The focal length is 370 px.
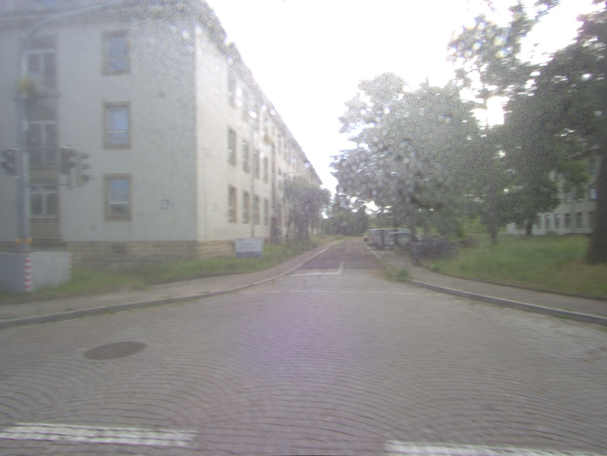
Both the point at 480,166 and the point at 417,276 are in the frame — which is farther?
the point at 417,276

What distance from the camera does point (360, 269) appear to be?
15776mm

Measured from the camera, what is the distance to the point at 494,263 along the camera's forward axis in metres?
12.6

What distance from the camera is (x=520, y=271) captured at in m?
11.9

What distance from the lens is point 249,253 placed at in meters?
17.9

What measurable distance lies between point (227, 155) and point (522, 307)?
60.2 feet

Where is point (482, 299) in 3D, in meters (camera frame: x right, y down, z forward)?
(4.20, 1.61, 8.66)

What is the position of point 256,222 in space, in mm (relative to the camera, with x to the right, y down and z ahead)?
(-3649, -370, 28962)

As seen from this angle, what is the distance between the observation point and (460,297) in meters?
9.23

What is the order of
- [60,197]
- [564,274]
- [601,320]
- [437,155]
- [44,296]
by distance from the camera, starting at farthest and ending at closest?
[437,155] → [60,197] → [564,274] → [44,296] → [601,320]

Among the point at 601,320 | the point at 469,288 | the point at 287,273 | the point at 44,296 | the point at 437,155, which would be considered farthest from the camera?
the point at 437,155

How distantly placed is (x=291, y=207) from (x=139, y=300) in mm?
31205

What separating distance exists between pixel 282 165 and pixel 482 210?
2502 centimetres

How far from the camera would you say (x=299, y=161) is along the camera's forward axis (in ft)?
168

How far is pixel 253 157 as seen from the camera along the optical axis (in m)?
27.9

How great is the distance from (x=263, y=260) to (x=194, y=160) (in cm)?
588

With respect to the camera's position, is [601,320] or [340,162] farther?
[340,162]

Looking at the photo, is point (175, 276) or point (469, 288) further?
point (175, 276)

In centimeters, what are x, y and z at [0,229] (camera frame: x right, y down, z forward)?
(-1587, 9, 1986)

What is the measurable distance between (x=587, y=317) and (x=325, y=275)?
8065 mm

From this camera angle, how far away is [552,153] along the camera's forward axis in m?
9.29

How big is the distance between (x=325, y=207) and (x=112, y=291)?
27568 millimetres

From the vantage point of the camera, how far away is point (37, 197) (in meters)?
21.1
